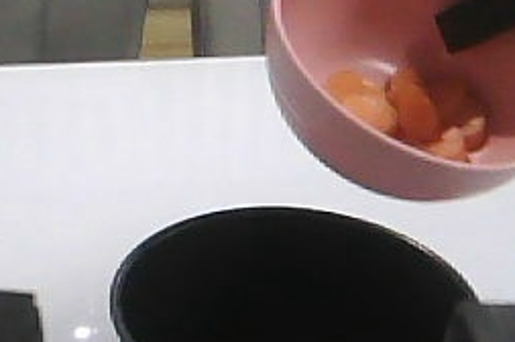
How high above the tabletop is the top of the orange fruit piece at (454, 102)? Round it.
The top of the orange fruit piece at (454, 102) is 18 cm above the tabletop.
